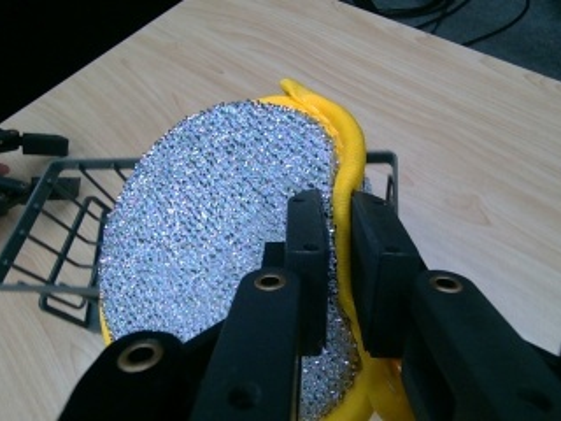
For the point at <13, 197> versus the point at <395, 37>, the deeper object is the point at <395, 37>.
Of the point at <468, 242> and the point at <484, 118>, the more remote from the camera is the point at <484, 118>.
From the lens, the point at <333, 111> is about 5.5 in away.
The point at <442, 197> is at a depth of 12.1 in.
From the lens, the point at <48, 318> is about 12.8 in away.
